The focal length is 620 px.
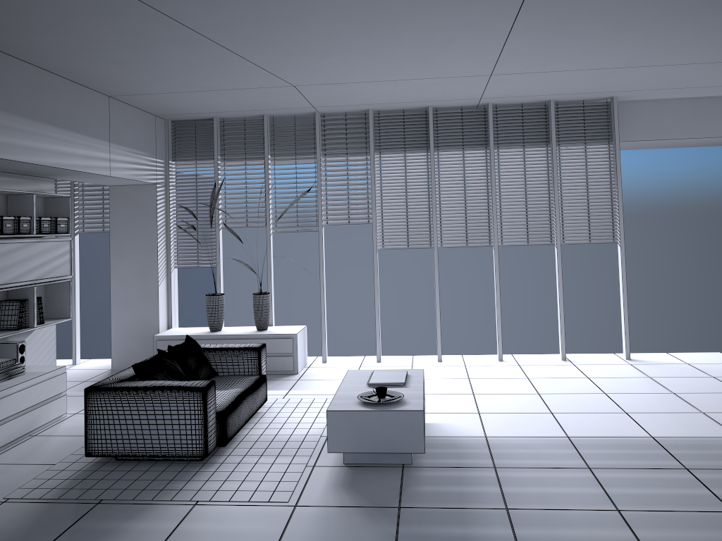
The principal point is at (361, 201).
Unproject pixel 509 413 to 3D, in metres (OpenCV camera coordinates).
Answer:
(1.26, 1.79, 5.26)

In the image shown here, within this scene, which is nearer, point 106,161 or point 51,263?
point 51,263

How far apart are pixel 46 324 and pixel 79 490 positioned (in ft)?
7.57

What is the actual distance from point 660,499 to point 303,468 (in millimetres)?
2185

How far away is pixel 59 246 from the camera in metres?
6.00

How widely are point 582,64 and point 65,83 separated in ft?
15.6

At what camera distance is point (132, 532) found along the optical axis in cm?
335

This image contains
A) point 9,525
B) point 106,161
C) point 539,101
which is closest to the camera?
point 9,525

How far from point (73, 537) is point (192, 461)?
43.5 inches

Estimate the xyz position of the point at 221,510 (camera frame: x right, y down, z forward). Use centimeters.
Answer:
(-80, 178, 359)

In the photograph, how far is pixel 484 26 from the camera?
4.56 metres

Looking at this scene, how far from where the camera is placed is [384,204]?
7.62 meters

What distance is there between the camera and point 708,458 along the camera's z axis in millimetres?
4134

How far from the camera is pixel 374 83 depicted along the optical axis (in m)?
6.25

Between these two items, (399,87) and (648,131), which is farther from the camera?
(648,131)

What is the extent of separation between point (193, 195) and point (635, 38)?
17.5ft

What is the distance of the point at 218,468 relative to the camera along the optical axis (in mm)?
4213

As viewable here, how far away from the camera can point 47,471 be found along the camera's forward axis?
168 inches

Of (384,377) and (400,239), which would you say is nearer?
(384,377)

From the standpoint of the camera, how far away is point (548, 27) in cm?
463

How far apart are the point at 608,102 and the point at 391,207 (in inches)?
113

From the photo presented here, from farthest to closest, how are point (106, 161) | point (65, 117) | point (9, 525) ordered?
point (106, 161) → point (65, 117) → point (9, 525)

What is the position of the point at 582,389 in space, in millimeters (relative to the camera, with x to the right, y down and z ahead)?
(2114, 1797, 5943)
